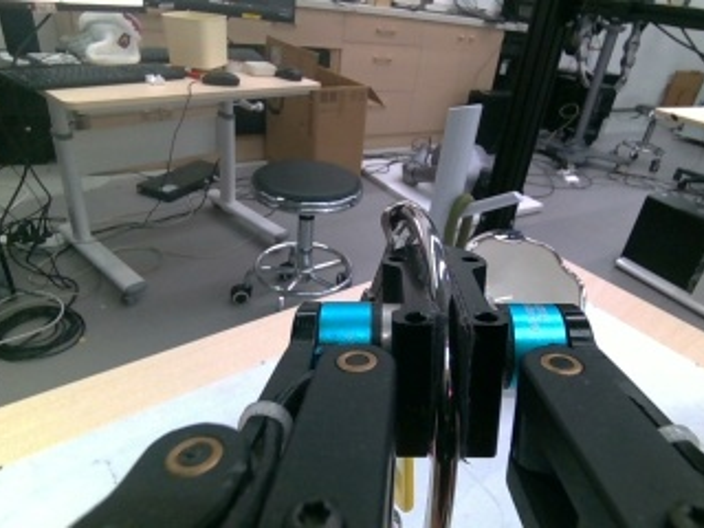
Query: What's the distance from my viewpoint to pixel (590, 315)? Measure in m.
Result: 0.57
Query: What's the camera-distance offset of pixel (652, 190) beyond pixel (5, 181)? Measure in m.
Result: 0.97
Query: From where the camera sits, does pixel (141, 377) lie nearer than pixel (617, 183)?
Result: yes
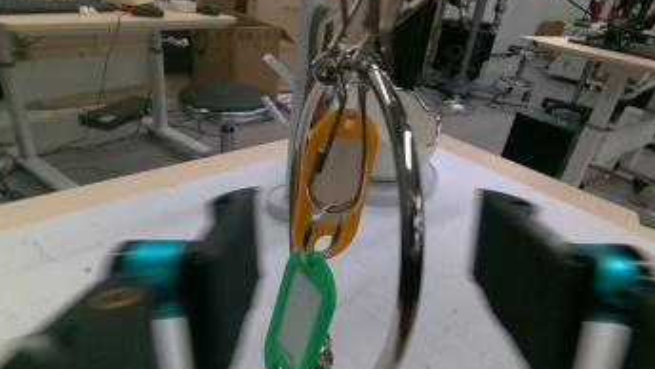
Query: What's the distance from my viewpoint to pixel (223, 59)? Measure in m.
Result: 2.35
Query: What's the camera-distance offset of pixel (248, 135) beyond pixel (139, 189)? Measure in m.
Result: 1.79
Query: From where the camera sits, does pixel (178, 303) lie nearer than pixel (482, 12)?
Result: yes
